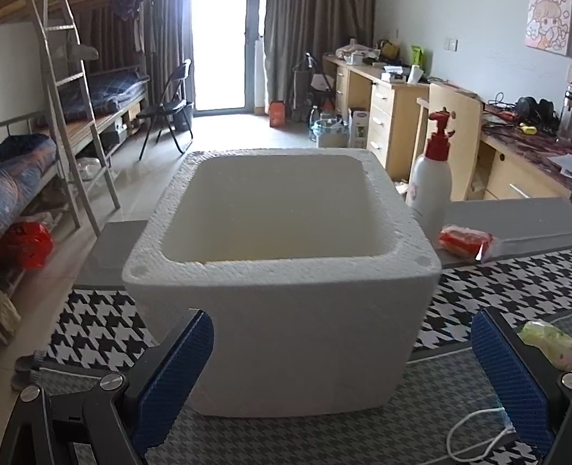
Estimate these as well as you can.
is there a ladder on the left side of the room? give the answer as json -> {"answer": "yes"}
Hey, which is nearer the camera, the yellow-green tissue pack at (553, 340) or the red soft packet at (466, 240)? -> yellow-green tissue pack
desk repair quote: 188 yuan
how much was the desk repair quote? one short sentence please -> the desk repair quote was 188 yuan.
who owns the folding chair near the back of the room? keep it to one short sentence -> i can't tell who owns the chair from the photo.
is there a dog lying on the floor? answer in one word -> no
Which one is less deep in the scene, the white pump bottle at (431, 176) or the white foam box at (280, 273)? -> white foam box
